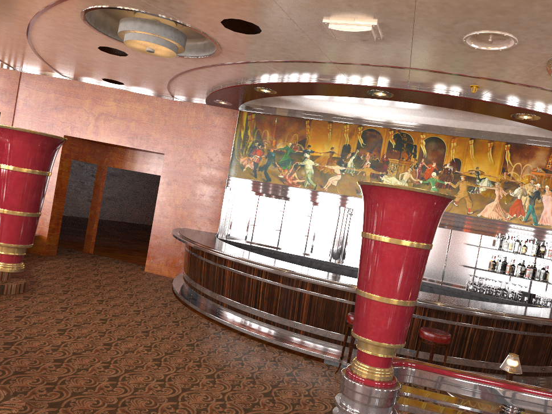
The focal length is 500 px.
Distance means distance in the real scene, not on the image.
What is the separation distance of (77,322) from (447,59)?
5190mm

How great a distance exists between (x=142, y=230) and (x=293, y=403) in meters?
14.8

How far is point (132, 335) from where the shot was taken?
600 centimetres

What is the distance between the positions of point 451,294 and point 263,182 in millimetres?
4005

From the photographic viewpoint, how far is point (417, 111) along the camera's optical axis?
859 cm

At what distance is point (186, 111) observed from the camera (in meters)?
10.2

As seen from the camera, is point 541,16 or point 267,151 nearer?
point 541,16

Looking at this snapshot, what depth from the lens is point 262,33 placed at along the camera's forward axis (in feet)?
17.5

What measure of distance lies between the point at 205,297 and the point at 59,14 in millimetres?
4339

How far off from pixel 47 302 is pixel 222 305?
239 centimetres

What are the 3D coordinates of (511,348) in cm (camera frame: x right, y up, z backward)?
(297, -179, -633)

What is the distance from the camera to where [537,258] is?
8.48 meters

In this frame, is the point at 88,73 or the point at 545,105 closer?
the point at 545,105

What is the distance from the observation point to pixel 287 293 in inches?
261

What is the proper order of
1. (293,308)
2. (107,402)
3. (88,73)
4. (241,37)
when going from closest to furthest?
(107,402) → (241,37) → (293,308) → (88,73)

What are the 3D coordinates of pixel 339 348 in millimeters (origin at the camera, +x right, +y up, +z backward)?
(810, -1810, -6420)

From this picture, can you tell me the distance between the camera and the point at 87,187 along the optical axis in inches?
774

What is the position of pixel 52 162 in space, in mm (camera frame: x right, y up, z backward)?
(-1208, 239, -2718)

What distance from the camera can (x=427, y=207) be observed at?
6.13 ft

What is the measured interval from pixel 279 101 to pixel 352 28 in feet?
17.2

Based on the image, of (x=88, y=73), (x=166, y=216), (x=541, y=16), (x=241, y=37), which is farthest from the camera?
(x=166, y=216)

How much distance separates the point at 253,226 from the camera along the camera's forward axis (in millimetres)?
10130

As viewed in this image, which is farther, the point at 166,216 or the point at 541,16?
the point at 166,216
